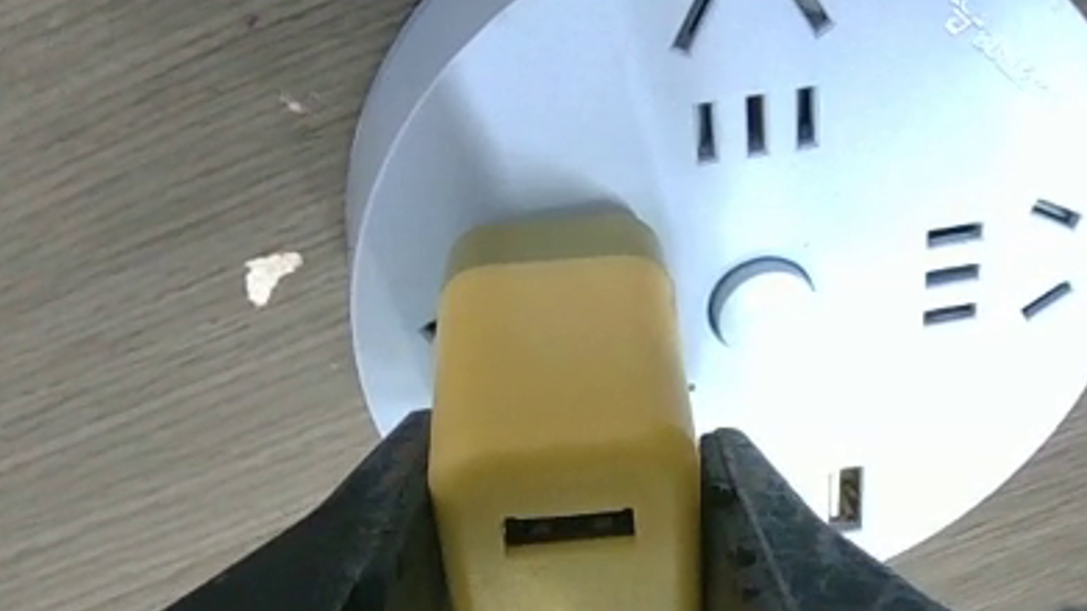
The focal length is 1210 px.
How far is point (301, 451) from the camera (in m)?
0.196
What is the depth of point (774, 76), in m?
0.143
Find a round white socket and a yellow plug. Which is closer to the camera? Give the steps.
Round white socket: at (740, 48), depth ≈ 14.1 cm
Yellow plug: at (560, 459), depth ≈ 11.2 cm
Depths: 11.2 < 14.1
Closer: yellow plug
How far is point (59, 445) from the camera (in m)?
0.188
